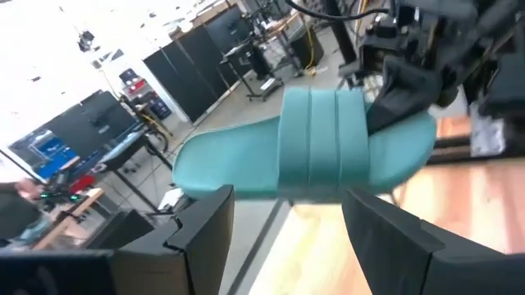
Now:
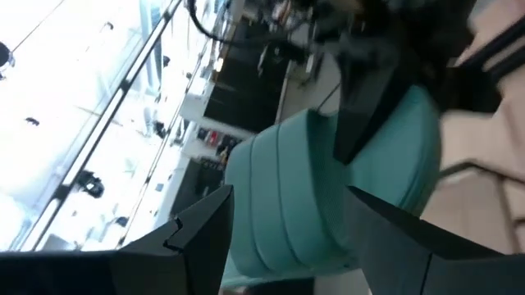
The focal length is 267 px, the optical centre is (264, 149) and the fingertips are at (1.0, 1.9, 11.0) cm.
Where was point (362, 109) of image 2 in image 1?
[391, 108]
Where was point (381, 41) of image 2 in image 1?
[432, 75]
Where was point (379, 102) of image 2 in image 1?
[406, 110]
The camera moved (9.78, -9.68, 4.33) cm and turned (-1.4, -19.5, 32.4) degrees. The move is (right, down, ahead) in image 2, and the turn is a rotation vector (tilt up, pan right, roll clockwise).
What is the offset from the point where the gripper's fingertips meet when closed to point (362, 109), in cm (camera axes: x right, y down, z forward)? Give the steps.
Same point in image 1: (391, 108)
Lens distortion: small
Corrected for the turn = (391, 108) rotated by (1.4, 19.5, -32.4) degrees = (465, -15)
Parallax in y = -15 − 109 = -124 px
Pixels from centre = -15 − 149 = -164 px
Depth = (focal length × move down − pixels from centre × move ahead) / parallax = (267 × (-9.68) − (-164) × 4.33) / (-124) = (-2584.56 − (-710.12)) / (-124) = -1874.44 / (-124) = 15.1 cm
Right of the camera = (x − centre x) × depth / focal length = (362 − 264) × 15.1 / 267 = 5.5 cm
Down from the camera = (y − centre y) × depth / focal length = (109 − 149) × 15.1 / 267 = -2.3 cm
From the fingertips = (right, down, depth) − fingertips = (5.5, -2.3, 15.1) − (1.0, 1.9, 11.0) = (4.5, -4.2, 4.1) cm
Would closing now pinch that exact spot? no
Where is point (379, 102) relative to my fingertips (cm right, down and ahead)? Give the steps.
Same point in image 1: (406, 110)
Lens distortion: small
Corrected for the turn = (406, 110) rotated by (1.4, 19.5, -32.4) degrees = (487, -27)
Parallax in y = -27 − 102 = -129 px
Pixels from centre = -27 − 149 = -176 px
Depth = (focal length × move down − pixels from centre × move ahead) / parallax = (267 × (-9.68) − (-176) × 4.33) / (-129) = (-2584.56 − (-762.08)) / (-129) = -1822.48 / (-129) = 14.1 cm
Right of the camera = (x − centre x) × depth / focal length = (379 − 264) × 14.1 / 267 = 6.1 cm
Down from the camera = (y − centre y) × depth / focal length = (102 − 149) × 14.1 / 267 = -2.5 cm
From the fingertips = (right, down, depth) − fingertips = (6.1, -2.5, 14.1) − (1.0, 1.9, 11.0) = (5.1, -4.4, 3.1) cm
Would closing now pinch that exact spot? no
